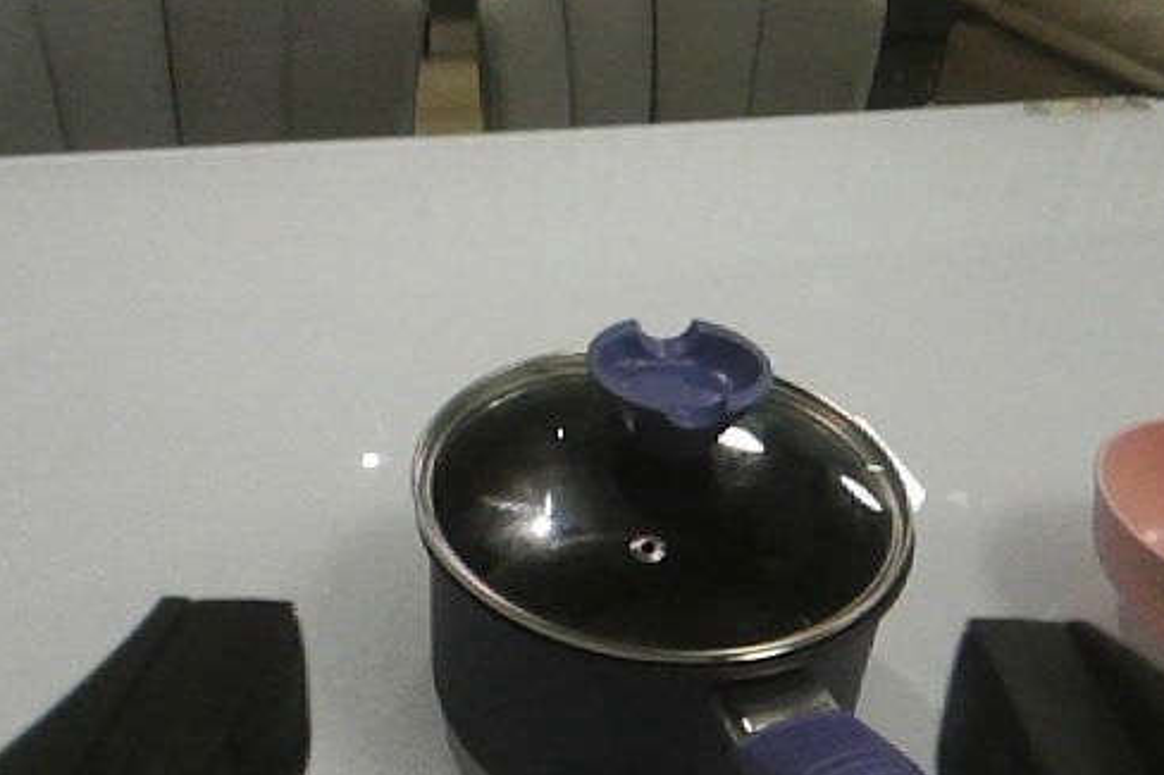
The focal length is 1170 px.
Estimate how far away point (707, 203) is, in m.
0.83
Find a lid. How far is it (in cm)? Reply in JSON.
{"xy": [540, 432], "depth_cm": 41.8}
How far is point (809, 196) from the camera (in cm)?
85.9
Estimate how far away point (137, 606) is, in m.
0.46
